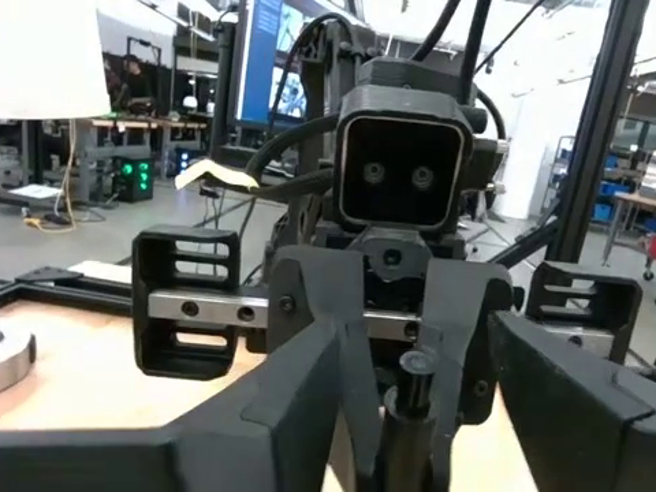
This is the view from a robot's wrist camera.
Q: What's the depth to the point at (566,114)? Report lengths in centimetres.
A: 511.5
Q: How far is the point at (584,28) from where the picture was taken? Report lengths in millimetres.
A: 4771
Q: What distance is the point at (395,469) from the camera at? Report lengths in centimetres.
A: 8.4
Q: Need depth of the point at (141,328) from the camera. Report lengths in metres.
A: 0.172
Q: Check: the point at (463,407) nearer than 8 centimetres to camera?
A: No.
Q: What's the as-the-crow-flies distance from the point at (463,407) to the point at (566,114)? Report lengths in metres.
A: 5.966
